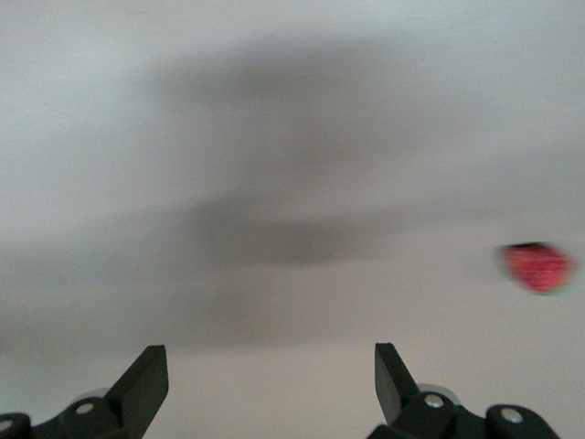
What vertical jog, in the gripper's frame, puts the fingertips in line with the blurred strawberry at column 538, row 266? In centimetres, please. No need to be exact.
up 2 centimetres
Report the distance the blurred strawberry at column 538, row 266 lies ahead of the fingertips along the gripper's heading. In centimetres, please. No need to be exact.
6 centimetres
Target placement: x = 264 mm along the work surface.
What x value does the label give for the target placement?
The label gives an x value of 264 mm.
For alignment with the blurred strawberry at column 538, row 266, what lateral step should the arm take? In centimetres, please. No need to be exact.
right 17 centimetres
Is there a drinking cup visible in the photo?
No, there is not.
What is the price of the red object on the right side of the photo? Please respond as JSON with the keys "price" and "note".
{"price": null, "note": "The price cannot be determined from the photo."}
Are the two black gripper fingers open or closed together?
The gripper fingers are open, with a clear gap between them.
